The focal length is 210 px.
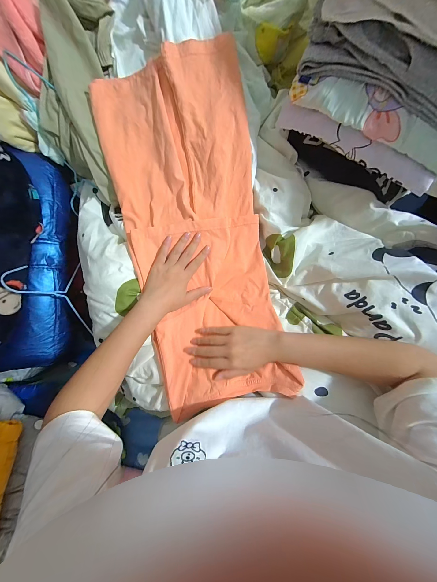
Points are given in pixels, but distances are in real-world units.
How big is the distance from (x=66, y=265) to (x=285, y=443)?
1.802 feet

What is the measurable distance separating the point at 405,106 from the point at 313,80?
0.130 meters

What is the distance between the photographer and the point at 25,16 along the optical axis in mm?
370

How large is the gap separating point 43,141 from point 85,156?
0.128 m

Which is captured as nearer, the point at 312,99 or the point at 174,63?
the point at 312,99

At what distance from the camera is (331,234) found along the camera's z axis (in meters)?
0.431

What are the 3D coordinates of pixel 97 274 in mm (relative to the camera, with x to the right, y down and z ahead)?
(-217, -31, 378)

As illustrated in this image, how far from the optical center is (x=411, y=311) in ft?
1.062

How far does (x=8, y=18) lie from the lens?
0.358 m

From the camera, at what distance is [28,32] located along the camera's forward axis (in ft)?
1.220

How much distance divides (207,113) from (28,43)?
34.2 cm

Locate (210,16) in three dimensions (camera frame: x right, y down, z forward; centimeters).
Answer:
(-1.3, -46.9, 35.8)

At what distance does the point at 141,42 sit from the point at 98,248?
39.2cm

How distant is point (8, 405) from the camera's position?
34.1 cm

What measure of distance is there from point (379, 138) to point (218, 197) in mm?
260

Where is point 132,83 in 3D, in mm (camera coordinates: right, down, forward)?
(-163, -392, 396)

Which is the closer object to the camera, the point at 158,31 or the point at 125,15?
the point at 158,31

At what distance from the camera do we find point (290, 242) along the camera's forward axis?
16.35 inches

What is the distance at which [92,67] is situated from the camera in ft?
1.301

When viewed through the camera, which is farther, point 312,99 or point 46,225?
point 46,225

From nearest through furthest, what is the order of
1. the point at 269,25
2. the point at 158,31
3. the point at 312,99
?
the point at 312,99 < the point at 158,31 < the point at 269,25

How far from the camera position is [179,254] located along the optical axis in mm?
402

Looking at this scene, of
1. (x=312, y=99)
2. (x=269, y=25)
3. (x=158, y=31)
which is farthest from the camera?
(x=269, y=25)
